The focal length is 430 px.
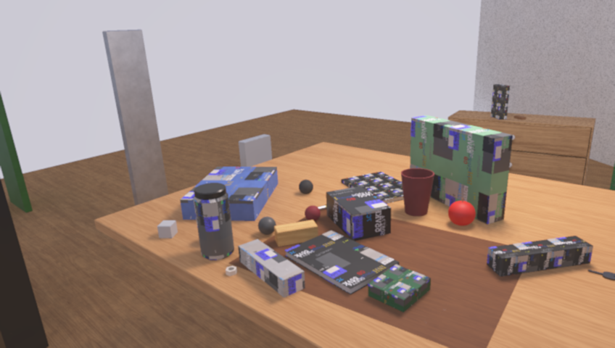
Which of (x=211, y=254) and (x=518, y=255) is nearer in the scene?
(x=518, y=255)

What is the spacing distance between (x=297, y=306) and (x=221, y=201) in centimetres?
26.8

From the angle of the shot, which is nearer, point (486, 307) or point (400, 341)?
point (400, 341)

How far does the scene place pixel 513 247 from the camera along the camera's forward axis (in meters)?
0.828

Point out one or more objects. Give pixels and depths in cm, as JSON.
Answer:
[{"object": "ball", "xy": [266, 225], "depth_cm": 99.4}, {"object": "book", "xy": [378, 185], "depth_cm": 125.9}, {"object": "box", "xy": [272, 267], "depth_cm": 80.4}]

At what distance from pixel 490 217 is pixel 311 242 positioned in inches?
16.86

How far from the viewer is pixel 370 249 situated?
2.962ft

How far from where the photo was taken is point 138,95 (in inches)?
92.54

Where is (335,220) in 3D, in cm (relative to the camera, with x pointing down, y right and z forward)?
(11.4, 6.8, 105.1)

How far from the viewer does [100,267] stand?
2.496 m

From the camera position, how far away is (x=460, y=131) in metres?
1.040

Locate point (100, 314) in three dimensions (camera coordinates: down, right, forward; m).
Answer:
(0.673, -0.993, 2.074)

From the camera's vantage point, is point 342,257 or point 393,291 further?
point 342,257

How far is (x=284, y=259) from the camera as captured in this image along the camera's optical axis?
0.830m

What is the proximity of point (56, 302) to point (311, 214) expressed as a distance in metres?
1.791

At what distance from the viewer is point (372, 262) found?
33.46 inches

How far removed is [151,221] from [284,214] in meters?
0.348

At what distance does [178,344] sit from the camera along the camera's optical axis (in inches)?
72.56
